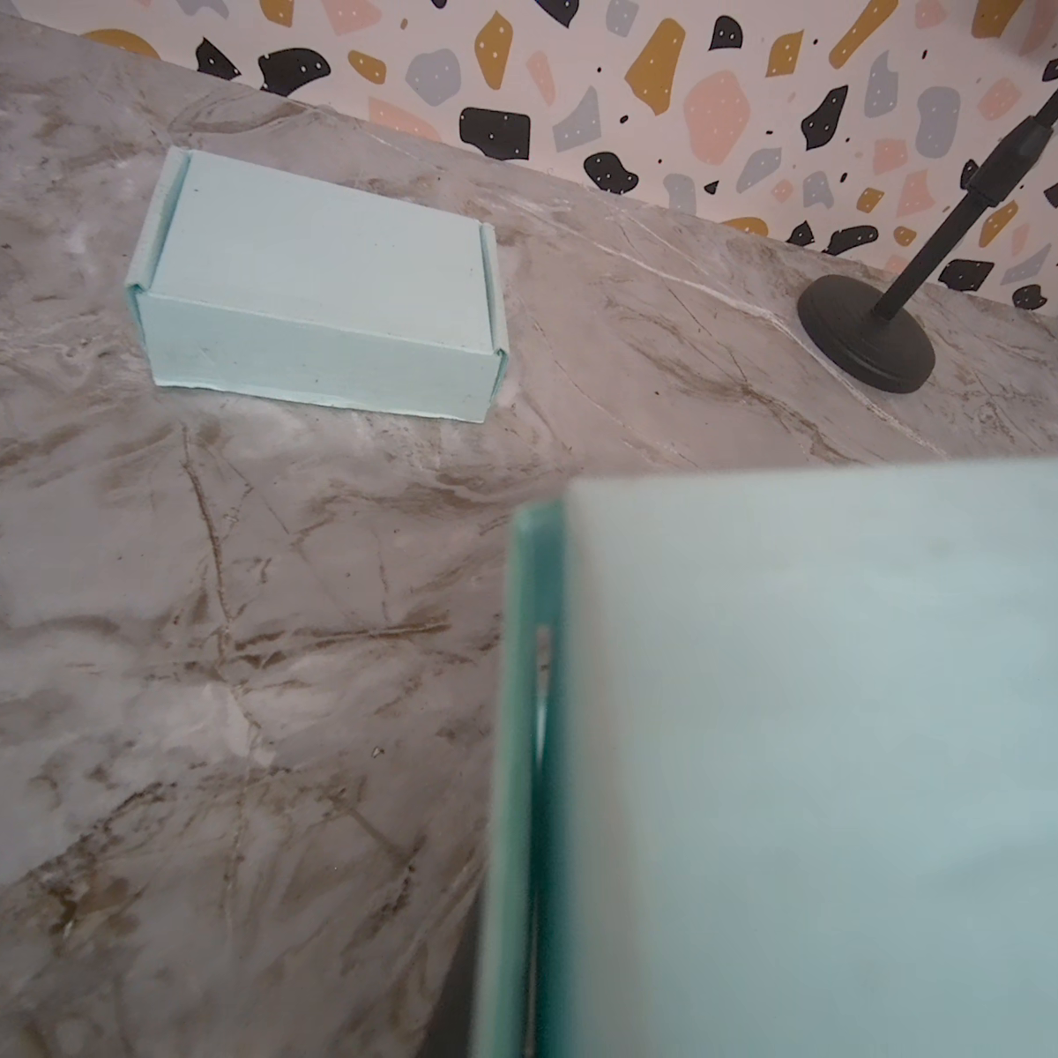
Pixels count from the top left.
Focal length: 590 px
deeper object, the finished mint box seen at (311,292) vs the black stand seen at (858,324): the black stand
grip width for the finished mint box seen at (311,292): 11.0 centimeters
